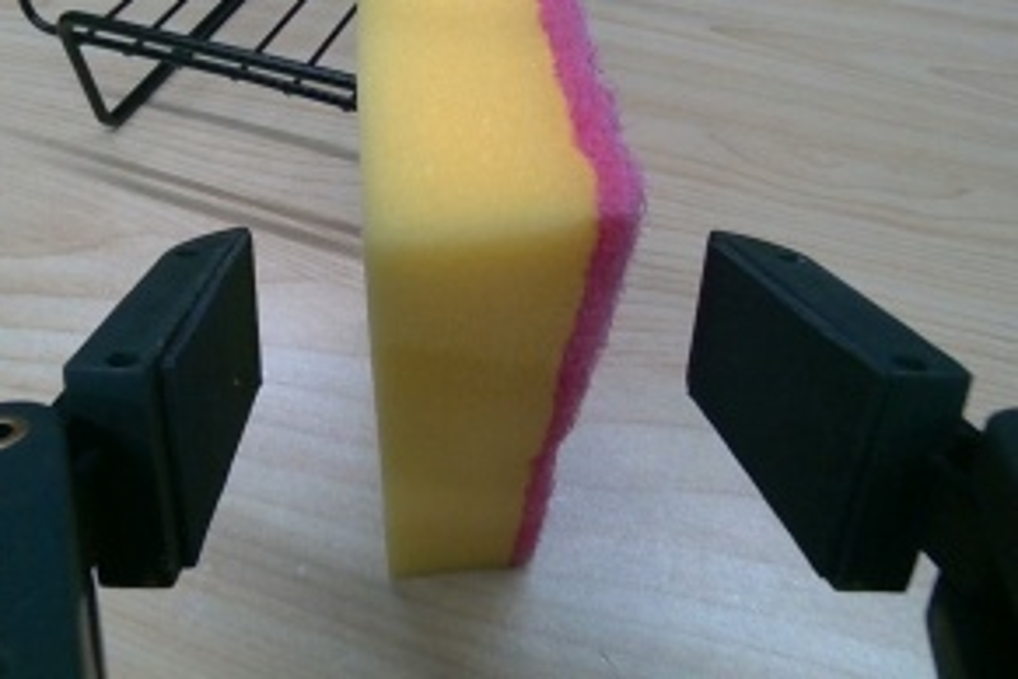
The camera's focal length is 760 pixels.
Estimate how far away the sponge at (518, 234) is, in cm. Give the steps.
True size ≈ 2.8 cm
Edges: (364, 241), (633, 230)
Apparent size = √((633 − 364)² + (241 − 230)²) = 269 px
Depth = focal length × true size ÷ apparent size = 760 × 2.8 ÷ 269 = 7.9 cm
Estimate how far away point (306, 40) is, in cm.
28.6
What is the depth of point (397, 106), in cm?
8.9
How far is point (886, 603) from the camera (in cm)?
15.5
